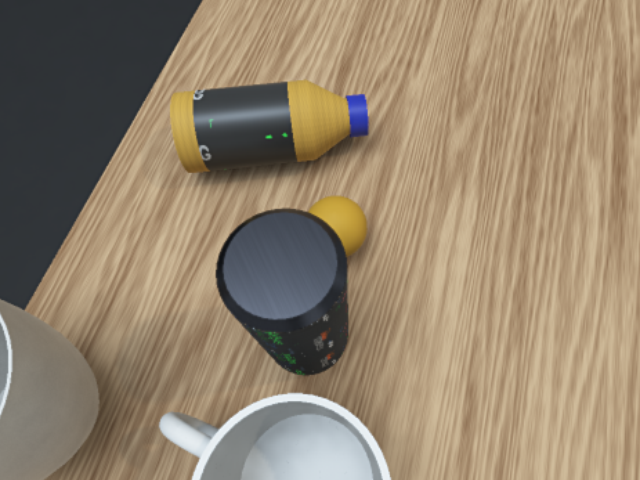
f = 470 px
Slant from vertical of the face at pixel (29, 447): 2°
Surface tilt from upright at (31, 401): 1°
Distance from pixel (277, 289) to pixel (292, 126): 16 cm
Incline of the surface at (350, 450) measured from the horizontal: 0°
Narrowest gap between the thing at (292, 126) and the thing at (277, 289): 9 cm
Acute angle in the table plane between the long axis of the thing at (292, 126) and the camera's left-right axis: 6°
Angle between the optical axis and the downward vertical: 24°
